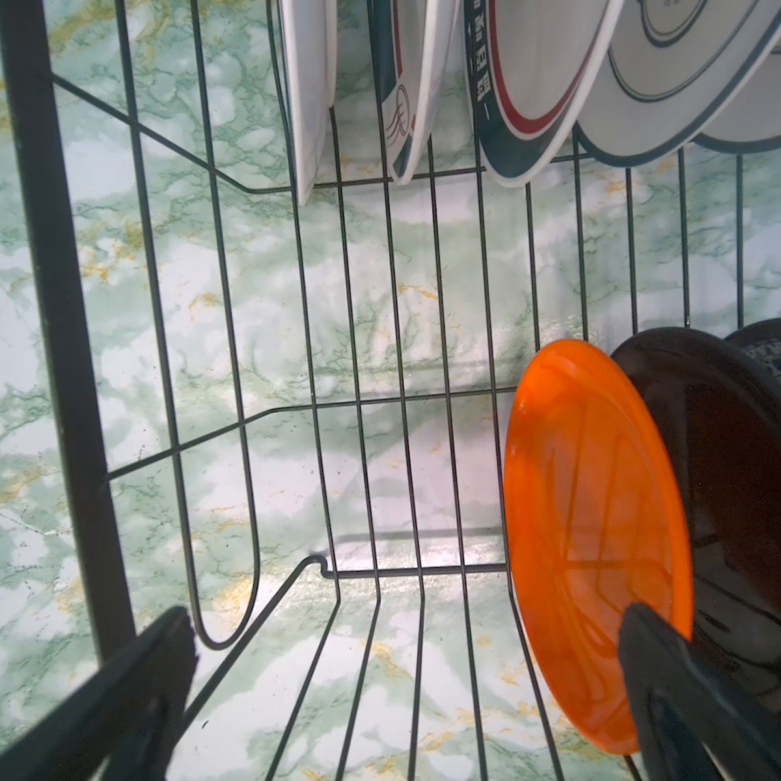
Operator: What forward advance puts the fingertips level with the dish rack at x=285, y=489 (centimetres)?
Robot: Around 16 cm forward.
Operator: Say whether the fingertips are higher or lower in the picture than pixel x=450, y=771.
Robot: In the picture, the fingertips appear higher than pixel x=450, y=771.
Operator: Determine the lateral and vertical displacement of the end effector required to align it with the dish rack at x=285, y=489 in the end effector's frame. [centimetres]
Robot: Go 7 cm to the left and 10 cm down.
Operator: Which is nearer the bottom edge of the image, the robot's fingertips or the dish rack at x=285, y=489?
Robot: The robot's fingertips are closer to the bottom edge than the dish rack at x=285, y=489.
